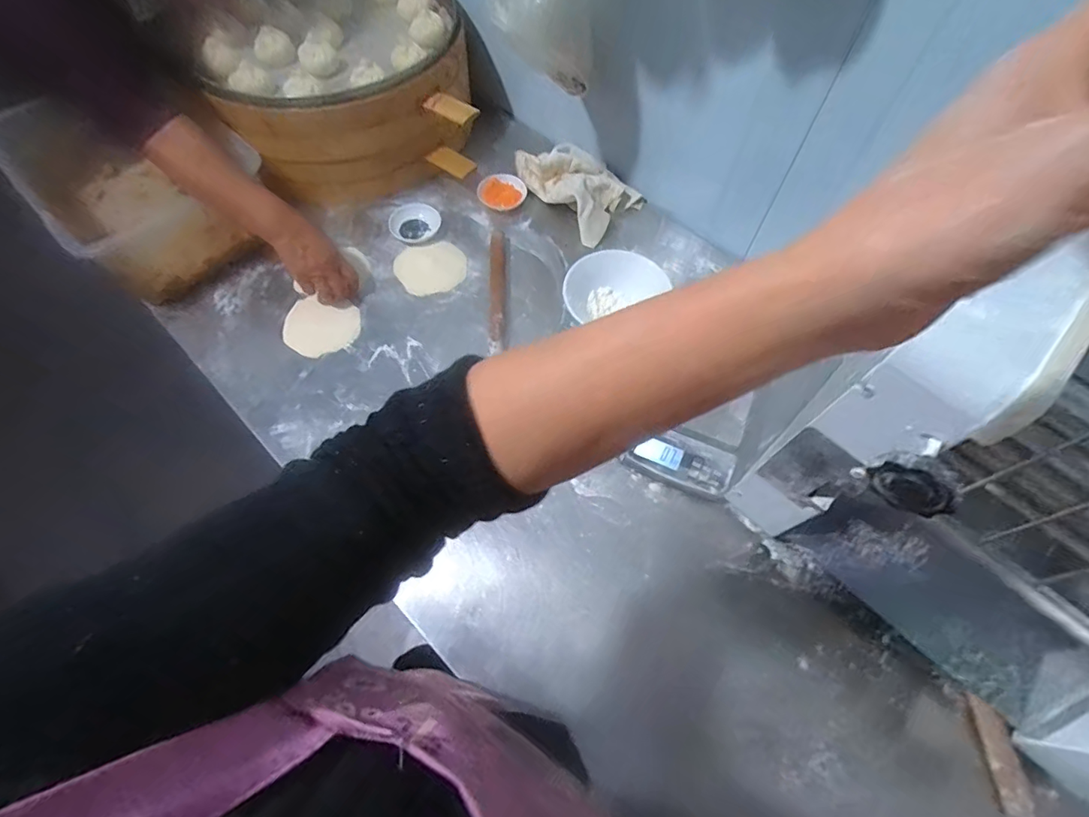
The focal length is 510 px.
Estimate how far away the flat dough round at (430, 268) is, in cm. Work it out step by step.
Edges: (392, 268), (467, 268)
Real span ≈ 13.3 cm
Span in pixels = 467 − 392 = 75 px
Depth = focal length × real span ÷ span in pixels = 510 × 13.3 ÷ 75 = 90.4 cm
